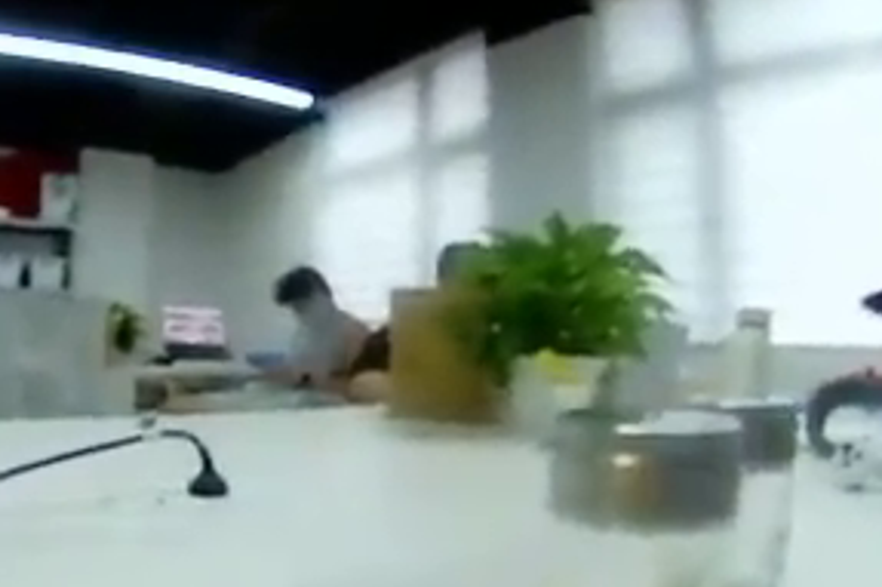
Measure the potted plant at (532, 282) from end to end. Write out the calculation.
Real size ~ 28.9 cm
Edge pixels: (490, 237), (607, 363)
Size in the image = sqrt((607 - 490)**2 + (363 - 237)**2) = 172 px
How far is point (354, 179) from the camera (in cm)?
425.4
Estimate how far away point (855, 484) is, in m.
0.500
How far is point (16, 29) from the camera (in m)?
3.152
